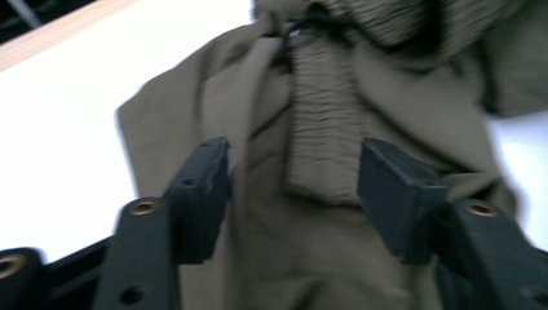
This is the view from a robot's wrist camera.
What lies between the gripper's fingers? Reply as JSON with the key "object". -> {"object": "olive-grey fabric"}
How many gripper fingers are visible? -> Two fingers
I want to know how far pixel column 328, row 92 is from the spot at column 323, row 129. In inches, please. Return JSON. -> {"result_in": 1.0}
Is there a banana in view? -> No
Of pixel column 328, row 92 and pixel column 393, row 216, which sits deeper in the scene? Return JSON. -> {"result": "pixel column 328, row 92"}
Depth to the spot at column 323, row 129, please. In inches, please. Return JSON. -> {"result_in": 6.8}
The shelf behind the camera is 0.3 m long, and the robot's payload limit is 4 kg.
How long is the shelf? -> The shelf is 0.3 m long.
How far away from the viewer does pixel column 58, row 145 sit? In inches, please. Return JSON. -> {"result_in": 8.9}
